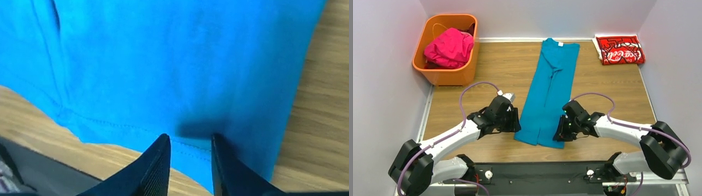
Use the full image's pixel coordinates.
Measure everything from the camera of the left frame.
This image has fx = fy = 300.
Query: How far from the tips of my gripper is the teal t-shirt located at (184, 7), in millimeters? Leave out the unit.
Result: 66
